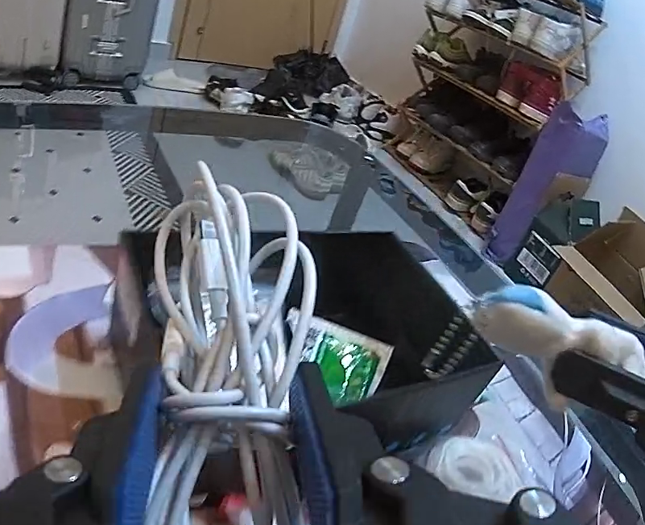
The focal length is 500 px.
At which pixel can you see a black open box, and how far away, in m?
(403, 308), 0.310 m

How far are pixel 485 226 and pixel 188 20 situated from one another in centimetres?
168.8

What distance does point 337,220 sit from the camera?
486 millimetres

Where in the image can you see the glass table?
(39,187)

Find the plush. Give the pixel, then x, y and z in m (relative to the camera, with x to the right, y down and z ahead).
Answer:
(547, 324), at (0.084, 0.023, 0.169)

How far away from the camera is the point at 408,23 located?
2.206m

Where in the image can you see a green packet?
(345, 364)

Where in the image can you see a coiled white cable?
(233,324)

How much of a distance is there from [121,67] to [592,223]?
1779 millimetres

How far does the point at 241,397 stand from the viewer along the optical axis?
0.112 meters

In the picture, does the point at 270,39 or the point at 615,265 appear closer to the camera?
the point at 615,265

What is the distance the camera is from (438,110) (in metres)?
1.848

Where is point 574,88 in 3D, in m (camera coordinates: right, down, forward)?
(0.898, -0.577, 1.480)

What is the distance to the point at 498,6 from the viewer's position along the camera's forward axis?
1515 mm

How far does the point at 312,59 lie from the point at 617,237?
1.672 metres

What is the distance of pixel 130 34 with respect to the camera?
1.630 metres

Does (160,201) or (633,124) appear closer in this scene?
(160,201)

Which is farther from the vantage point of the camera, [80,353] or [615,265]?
[615,265]

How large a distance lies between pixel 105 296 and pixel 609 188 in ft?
5.417

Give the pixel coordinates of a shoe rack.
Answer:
[498,57]

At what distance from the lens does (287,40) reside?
2468 mm

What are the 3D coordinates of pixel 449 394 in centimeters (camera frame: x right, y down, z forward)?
(6.6, 6.6, 23.8)

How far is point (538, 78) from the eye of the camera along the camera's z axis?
144.1 centimetres
